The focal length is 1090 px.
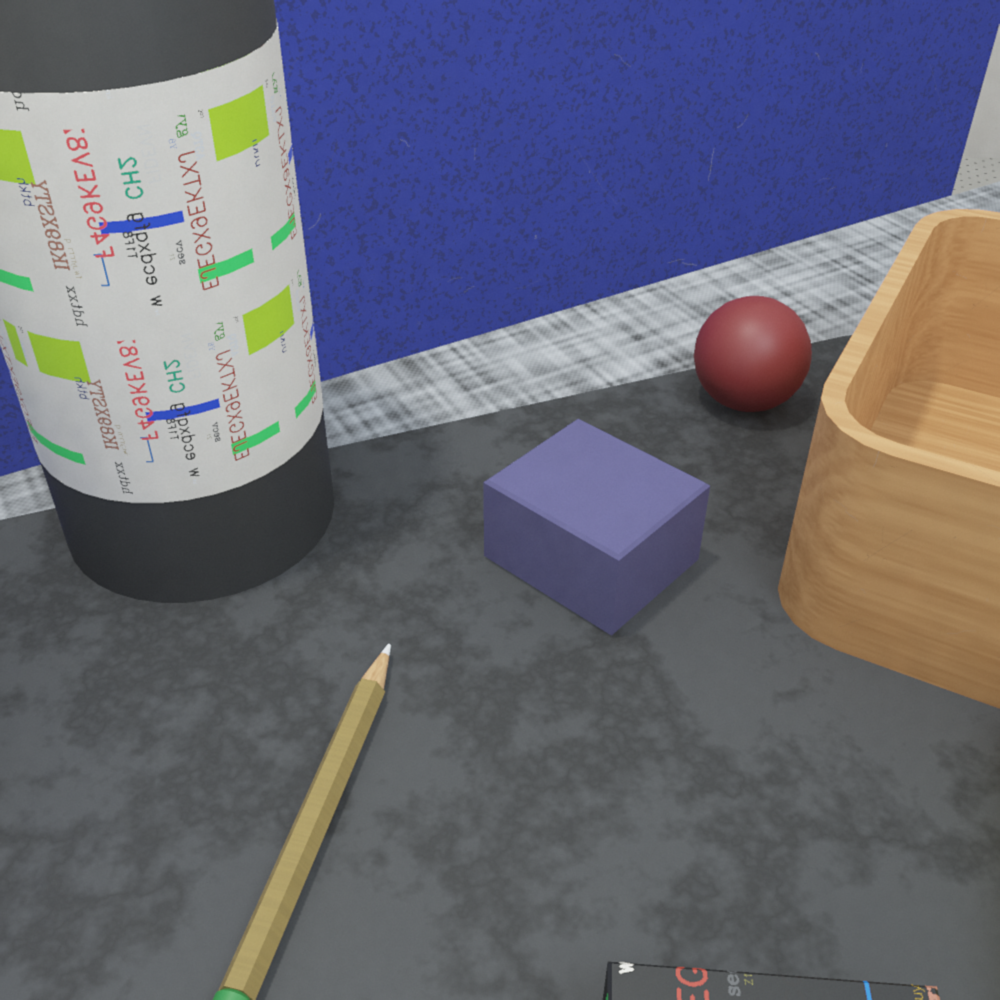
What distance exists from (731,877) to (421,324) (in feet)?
2.085

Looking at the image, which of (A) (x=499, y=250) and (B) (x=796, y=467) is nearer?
(B) (x=796, y=467)

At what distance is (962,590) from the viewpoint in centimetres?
28.9

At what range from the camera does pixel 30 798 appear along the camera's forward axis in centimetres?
28.1

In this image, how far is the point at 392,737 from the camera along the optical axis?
0.296 m

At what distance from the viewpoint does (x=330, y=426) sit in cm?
40.8

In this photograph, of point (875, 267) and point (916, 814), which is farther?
point (875, 267)

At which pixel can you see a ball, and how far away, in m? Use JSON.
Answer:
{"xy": [752, 353], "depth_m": 0.386}

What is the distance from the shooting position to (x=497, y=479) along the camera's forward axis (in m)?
0.331

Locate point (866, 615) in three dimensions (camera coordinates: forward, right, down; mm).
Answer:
(309, 103, 33)

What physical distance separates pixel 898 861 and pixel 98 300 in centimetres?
24.0

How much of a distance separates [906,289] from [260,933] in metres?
0.275

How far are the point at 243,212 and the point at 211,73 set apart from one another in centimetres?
3.5

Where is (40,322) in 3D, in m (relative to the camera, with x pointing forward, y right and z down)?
(0.277, -0.116, -0.045)

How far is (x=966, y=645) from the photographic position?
0.298m

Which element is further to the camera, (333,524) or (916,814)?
(333,524)

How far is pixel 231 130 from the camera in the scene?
0.261 m

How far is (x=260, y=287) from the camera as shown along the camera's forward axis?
289 mm
